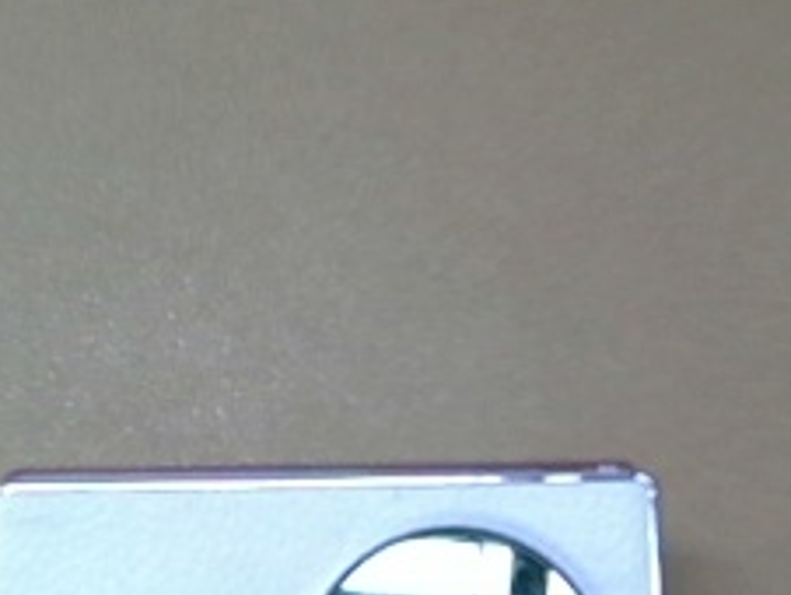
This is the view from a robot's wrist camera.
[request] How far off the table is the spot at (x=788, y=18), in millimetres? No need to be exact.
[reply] 0
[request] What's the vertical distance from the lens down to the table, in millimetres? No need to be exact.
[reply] 188
